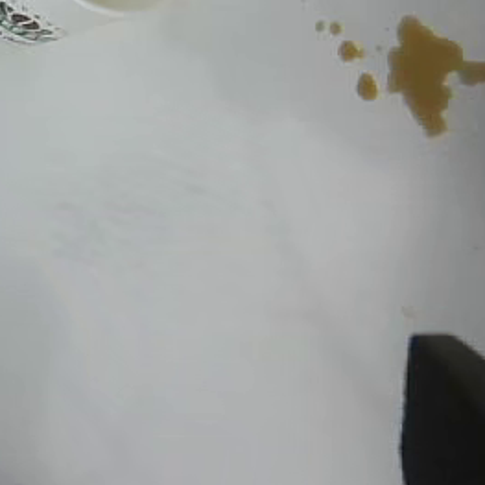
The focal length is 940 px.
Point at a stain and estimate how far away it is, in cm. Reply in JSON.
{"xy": [425, 58], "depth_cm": 30.5}
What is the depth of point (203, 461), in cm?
38.9
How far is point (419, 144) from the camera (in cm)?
31.0
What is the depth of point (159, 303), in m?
0.401
